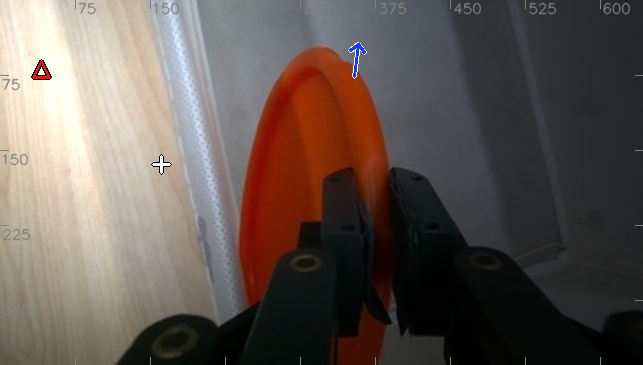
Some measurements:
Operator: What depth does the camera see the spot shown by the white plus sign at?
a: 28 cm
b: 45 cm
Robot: a
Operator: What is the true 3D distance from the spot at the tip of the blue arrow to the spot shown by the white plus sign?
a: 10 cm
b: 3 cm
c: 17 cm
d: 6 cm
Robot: c
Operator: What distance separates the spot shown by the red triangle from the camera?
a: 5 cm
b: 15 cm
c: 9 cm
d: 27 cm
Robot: d
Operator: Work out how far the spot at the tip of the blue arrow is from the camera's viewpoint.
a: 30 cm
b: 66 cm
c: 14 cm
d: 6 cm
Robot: a
